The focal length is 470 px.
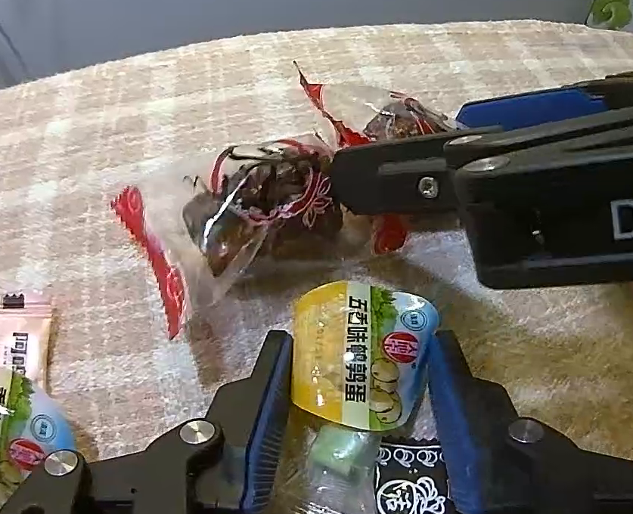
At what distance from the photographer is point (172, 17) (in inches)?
22.44

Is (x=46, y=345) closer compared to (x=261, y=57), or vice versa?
(x=46, y=345)

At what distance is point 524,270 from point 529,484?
37 mm

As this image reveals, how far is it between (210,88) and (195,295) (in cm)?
11.4

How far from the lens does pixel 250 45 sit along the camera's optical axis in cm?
21.5

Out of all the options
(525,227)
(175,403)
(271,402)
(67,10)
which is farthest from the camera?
(67,10)

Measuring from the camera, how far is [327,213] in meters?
0.131

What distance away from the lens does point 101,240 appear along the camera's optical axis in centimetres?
14.8

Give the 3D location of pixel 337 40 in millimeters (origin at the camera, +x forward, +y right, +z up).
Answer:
(220, 9, 111)

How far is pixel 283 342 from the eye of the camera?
0.117 metres

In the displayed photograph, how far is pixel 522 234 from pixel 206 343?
96mm

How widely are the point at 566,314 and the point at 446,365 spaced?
0.215 feet

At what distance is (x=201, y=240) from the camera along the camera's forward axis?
120 millimetres

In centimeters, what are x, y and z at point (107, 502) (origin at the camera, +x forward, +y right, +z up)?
(6.9, -3.8, -4.4)

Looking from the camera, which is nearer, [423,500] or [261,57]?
[423,500]

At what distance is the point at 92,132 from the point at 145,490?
15.7cm

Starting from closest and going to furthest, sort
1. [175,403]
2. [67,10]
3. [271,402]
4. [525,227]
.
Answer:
[525,227]
[271,402]
[175,403]
[67,10]

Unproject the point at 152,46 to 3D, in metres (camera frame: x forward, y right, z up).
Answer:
(0.599, -0.246, 0.300)

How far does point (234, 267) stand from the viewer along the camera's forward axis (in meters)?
0.125

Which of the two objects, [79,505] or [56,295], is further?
[56,295]

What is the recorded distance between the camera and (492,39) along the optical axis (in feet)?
0.761

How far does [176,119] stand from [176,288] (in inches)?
3.71

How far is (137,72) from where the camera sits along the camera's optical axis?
7.87 inches
